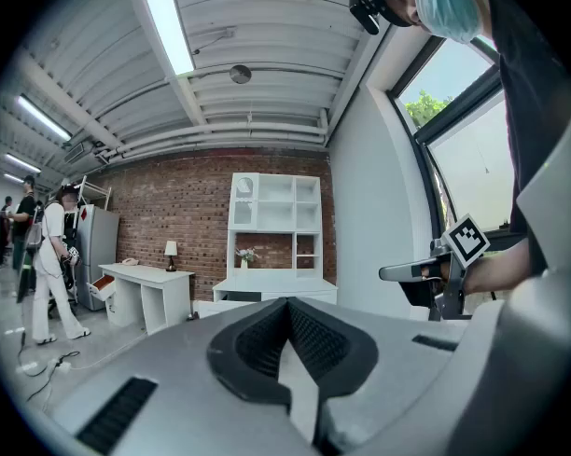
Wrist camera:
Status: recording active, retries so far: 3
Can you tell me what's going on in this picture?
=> A gripper points into a bright room with a brick wall and white furniture, while a masked person stands close by on the right and other people stand on the left.
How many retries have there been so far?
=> There have been 3 retries so far.
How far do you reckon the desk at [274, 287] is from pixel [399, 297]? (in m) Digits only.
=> 0.97
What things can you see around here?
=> I can see white desks, a tall white shelving unit, a small lamp, flowers, a fridge, a window, several people and a black-and-grey gripper.
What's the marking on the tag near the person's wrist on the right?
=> A black-and-white square code pattern
